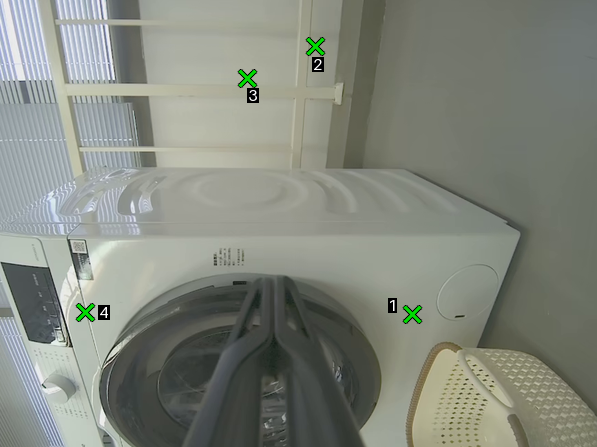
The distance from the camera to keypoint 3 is 110.1 centimetres.
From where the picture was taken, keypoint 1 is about 50.1 centimetres away.
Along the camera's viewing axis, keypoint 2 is 111.2 centimetres out.
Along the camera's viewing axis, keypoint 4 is 40.2 centimetres out.
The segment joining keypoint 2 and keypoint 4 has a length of 103.6 centimetres.
